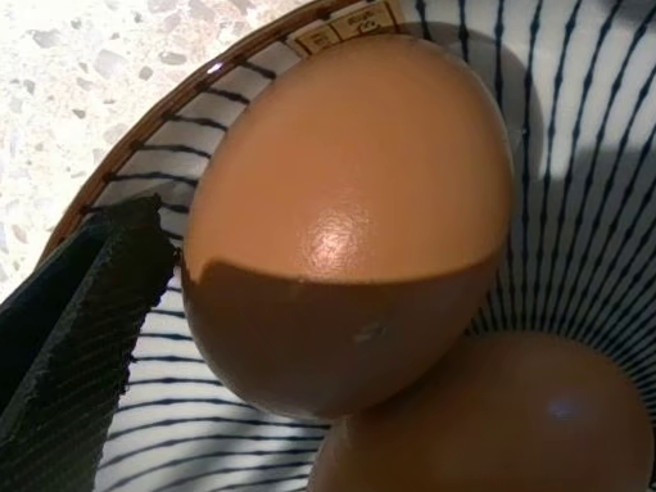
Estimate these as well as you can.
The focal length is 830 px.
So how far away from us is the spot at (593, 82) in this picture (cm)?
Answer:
13.6 cm
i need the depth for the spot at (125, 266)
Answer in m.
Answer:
0.111 m
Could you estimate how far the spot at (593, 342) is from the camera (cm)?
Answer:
15.6 cm
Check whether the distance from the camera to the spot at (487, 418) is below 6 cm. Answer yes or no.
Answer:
no
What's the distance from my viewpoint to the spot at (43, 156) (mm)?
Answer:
151 mm
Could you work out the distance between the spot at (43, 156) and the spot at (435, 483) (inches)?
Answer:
3.5 in
